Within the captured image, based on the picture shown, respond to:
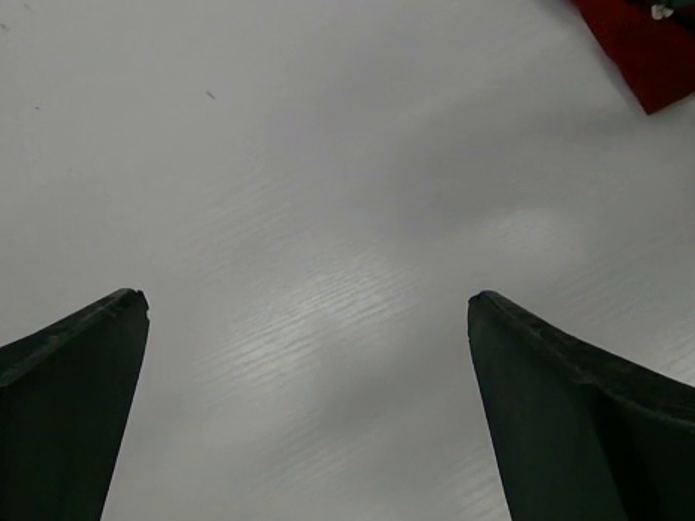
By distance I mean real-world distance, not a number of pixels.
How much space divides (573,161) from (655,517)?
26.7 centimetres

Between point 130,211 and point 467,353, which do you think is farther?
point 130,211

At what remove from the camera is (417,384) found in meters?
0.303

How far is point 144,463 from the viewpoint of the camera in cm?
31.1

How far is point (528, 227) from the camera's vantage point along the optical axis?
307 millimetres

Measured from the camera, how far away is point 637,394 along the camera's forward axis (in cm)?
8.2

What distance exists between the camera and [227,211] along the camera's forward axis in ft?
1.058

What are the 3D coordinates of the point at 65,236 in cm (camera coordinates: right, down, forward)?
(-16.3, -1.4, 32.9)

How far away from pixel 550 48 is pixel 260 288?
205mm

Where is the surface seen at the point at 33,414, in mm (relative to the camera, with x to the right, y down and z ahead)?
(-51, 25, 94)

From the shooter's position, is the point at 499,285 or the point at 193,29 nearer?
the point at 499,285

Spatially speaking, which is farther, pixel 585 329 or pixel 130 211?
pixel 130 211

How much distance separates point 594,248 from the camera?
0.303 meters

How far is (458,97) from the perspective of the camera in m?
0.318

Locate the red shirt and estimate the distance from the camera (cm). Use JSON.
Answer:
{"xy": [579, 5], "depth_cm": 31.0}

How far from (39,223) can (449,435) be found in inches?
10.10

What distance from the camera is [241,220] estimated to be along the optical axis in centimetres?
32.1

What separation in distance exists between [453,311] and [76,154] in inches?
9.16
